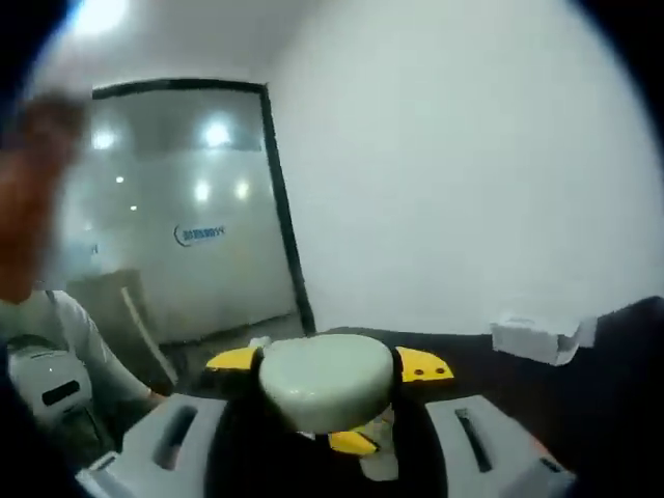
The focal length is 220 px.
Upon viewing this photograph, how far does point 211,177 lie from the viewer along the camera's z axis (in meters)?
0.915

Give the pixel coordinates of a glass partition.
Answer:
(187,228)

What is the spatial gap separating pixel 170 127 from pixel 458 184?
1.301 metres

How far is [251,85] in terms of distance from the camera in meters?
1.114

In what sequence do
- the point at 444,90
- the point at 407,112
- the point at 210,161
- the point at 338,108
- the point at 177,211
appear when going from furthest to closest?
the point at 210,161 > the point at 177,211 > the point at 338,108 > the point at 407,112 > the point at 444,90

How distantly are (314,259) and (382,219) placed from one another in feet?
1.371

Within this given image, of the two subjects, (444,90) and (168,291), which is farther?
(168,291)

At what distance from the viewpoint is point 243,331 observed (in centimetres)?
89.5

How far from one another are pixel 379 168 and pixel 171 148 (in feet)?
3.241

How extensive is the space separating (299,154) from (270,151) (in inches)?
10.61

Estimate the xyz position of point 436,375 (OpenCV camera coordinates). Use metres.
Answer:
(0.044, 0.052, 0.072)

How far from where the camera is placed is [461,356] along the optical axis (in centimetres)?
37.6

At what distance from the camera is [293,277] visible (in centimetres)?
108.6

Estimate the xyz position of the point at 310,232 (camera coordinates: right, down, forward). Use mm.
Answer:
(-88, -69, 982)

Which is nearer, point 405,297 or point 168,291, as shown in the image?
point 405,297

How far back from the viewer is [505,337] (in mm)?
305

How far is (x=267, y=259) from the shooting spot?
102.7 cm

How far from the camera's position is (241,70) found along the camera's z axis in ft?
3.284

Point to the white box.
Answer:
(534, 334)
